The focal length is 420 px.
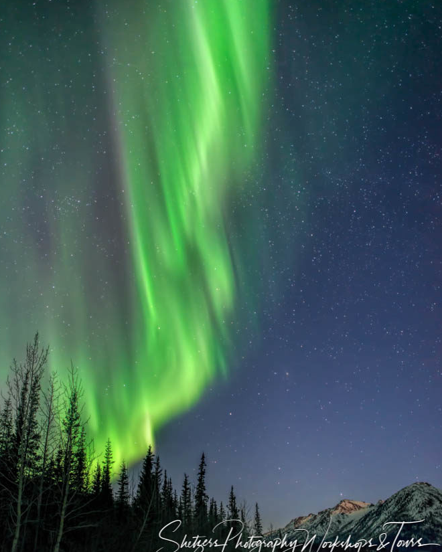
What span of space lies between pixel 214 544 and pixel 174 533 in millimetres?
12165

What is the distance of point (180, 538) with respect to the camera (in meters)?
30.8

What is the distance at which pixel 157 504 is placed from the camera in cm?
4045

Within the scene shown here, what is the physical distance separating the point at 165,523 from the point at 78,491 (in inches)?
374

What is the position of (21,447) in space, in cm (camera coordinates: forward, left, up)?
(1642, 772, -665)

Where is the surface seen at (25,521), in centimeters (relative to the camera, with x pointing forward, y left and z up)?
(1429, 658, -830)

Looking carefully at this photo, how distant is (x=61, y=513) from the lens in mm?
15924

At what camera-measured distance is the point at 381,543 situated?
21.2m

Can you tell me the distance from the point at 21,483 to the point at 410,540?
1908 cm

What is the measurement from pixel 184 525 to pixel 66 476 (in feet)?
93.0

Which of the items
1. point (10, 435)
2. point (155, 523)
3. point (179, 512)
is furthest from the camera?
point (179, 512)

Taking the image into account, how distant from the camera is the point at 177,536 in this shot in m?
32.1

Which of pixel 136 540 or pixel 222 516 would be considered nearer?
pixel 136 540

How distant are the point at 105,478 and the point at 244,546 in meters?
36.5

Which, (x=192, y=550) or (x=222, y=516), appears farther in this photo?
(x=222, y=516)

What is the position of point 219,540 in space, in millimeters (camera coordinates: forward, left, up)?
(31103, 115, -19591)

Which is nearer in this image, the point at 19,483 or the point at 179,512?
the point at 19,483

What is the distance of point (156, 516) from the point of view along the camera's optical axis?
41112 millimetres

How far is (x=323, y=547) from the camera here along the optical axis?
3744 centimetres

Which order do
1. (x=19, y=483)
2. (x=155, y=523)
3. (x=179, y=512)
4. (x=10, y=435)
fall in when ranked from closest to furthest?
(x=19, y=483) → (x=10, y=435) → (x=155, y=523) → (x=179, y=512)

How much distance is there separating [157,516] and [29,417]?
2767 cm

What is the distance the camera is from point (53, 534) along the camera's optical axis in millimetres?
28683

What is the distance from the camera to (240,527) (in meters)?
32.5
